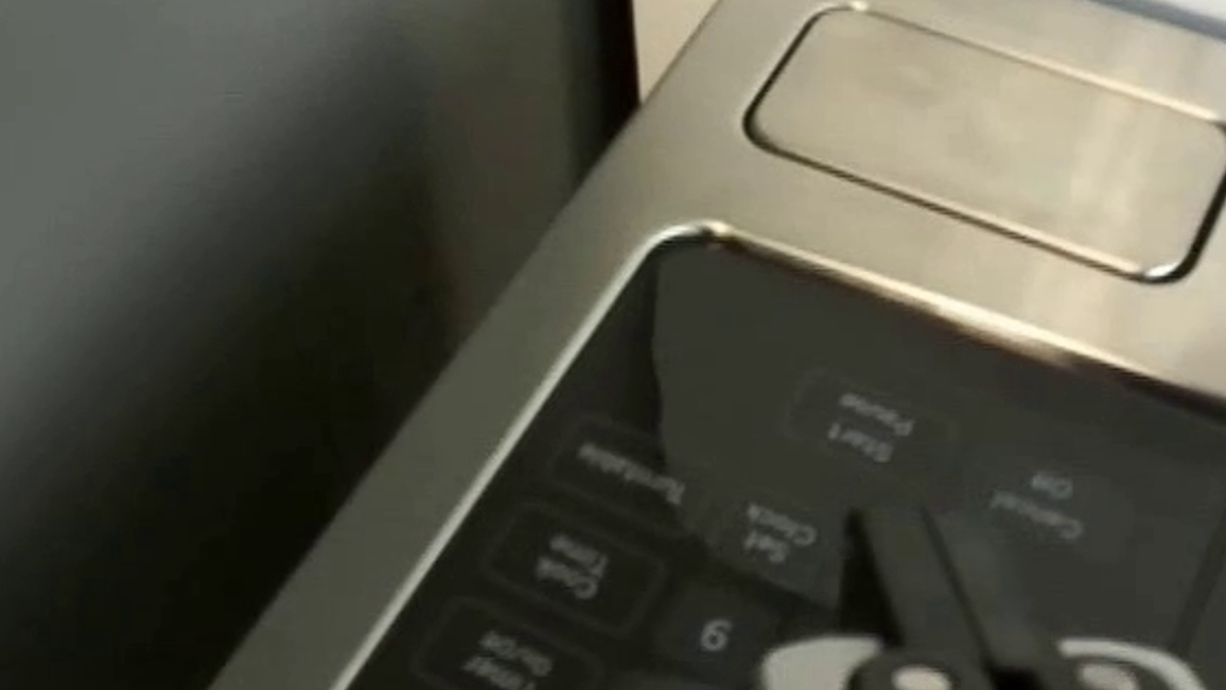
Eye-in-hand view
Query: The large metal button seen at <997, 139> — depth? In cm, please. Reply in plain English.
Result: From the viewpoint of this photo, the large metal button seen at <997, 139> is 22.4 centimeters away.
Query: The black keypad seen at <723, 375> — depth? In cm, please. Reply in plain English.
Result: From the viewpoint of this photo, the black keypad seen at <723, 375> is 20.7 centimeters away.
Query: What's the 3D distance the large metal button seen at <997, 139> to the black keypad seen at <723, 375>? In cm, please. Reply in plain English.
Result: In the real scene, the large metal button seen at <997, 139> and the black keypad seen at <723, 375> are separated by 5.5 centimeters, point to point.
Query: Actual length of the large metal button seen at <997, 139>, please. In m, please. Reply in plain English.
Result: The longest side of the large metal button seen at <997, 139> is approximately 0.064 meters.
